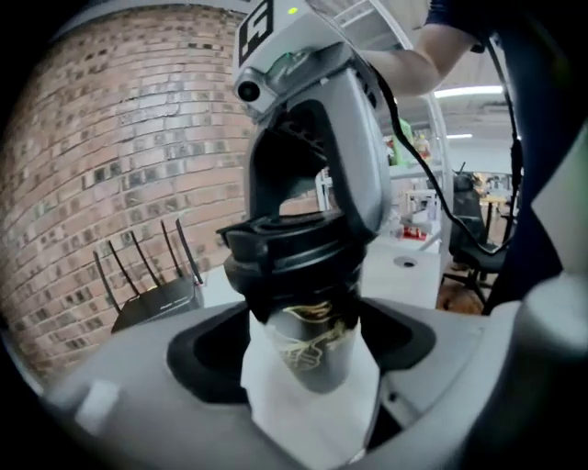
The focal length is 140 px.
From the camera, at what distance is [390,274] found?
287 mm

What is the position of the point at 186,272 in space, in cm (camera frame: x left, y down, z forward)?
(40.8, 14.8, 41.5)

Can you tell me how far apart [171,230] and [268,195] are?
0.472 metres

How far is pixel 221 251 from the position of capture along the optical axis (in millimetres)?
496

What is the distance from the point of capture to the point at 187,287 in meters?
0.286

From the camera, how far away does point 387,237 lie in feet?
2.441

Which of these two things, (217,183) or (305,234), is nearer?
(305,234)

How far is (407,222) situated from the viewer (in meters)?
0.754

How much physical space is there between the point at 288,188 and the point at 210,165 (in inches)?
18.44

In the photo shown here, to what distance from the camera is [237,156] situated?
1.598ft

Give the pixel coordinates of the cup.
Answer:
[318,354]

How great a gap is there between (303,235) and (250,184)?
0.089 metres

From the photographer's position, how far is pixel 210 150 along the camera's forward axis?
16.58 inches

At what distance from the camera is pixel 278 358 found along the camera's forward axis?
15.6 centimetres

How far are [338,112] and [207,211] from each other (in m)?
0.523

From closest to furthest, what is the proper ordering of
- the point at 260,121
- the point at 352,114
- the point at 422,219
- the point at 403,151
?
the point at 352,114 < the point at 260,121 < the point at 403,151 < the point at 422,219

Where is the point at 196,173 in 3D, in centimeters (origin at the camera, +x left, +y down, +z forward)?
(36.0, -20.7, 40.5)

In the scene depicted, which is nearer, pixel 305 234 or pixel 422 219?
pixel 305 234
